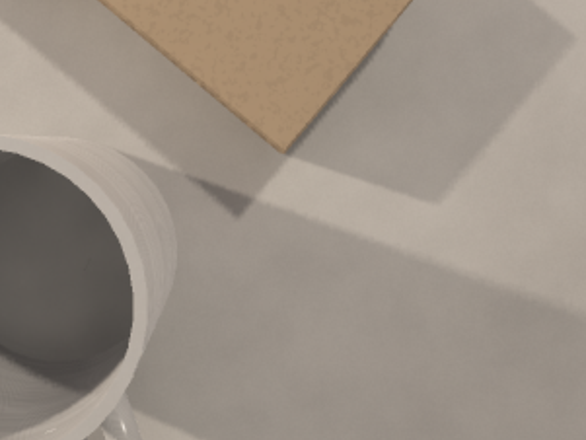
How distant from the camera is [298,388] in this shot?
24.0 cm

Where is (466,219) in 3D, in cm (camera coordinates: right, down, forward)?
(5.6, -0.1, 23.8)

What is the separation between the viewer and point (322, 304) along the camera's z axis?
0.237 metres

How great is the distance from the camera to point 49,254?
0.738 feet

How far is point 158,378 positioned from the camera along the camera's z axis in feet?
0.773

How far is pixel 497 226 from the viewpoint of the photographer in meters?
0.239

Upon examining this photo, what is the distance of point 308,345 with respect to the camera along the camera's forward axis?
0.238 m

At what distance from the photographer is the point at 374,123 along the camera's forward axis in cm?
23.3

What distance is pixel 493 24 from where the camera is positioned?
23.2 centimetres

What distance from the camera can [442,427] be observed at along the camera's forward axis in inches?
9.63
